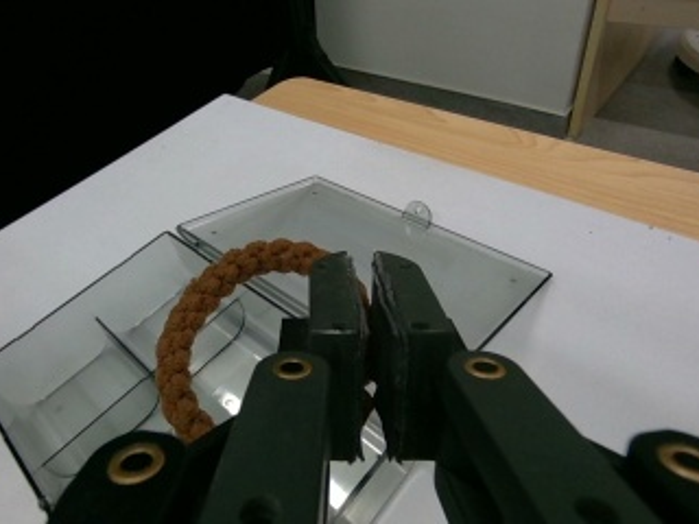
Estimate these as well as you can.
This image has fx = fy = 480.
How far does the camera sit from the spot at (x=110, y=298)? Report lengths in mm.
257 mm
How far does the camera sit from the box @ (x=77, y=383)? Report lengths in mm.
256 mm
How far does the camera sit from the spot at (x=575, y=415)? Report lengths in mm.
217 mm
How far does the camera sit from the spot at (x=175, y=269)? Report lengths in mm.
286 mm
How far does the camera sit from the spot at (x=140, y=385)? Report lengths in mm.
250 mm
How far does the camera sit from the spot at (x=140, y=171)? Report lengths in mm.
407 mm
